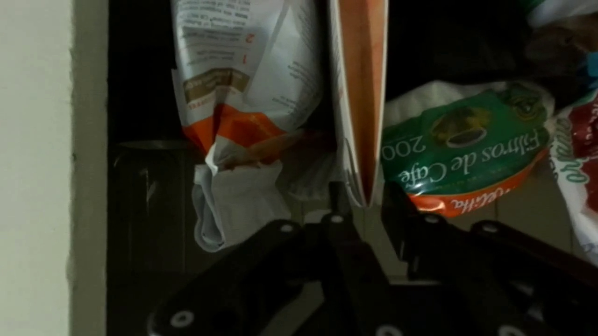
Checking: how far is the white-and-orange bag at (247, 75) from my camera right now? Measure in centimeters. 17.9 centimeters or so.
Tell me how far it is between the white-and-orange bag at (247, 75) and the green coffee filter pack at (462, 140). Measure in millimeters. That's roughly 119 millimeters.
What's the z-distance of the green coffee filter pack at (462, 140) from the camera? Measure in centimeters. Its depth is about 18.3 centimeters.
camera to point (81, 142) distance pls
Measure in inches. It's about 5.7 inches away.
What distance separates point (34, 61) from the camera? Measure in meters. Approximately 0.145 meters.
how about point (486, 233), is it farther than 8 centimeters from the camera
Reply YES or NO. YES
